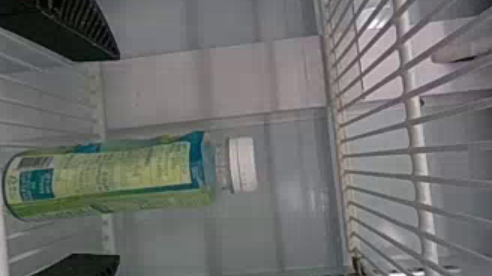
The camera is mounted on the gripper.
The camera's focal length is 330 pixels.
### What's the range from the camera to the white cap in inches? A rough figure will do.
Depth: 9in.

